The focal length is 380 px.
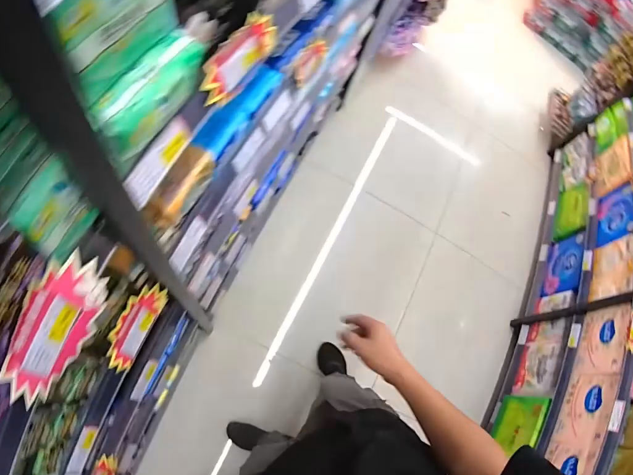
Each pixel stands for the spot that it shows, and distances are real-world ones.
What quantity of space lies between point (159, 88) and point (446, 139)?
1.81 m

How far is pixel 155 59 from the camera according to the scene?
0.896ft

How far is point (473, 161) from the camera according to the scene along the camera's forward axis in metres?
1.83

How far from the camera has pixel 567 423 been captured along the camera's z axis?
3.161 ft

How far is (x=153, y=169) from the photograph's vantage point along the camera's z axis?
1.162ft

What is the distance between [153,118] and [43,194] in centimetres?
11.4

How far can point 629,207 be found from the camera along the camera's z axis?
1.16 m

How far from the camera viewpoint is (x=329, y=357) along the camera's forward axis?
1.32 m

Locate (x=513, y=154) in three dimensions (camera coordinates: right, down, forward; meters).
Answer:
(1.070, -0.484, 1.857)

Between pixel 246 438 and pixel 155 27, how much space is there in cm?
129.3

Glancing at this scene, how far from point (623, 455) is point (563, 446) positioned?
0.878ft

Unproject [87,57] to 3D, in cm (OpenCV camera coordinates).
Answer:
(-15.8, -13.4, 21.4)

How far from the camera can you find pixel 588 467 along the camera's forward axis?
0.76 meters

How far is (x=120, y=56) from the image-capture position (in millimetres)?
244

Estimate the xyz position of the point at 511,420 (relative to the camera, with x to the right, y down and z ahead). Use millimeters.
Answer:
(764, 676, 1204)

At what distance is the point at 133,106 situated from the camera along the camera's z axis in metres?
0.26

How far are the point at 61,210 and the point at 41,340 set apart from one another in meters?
0.12
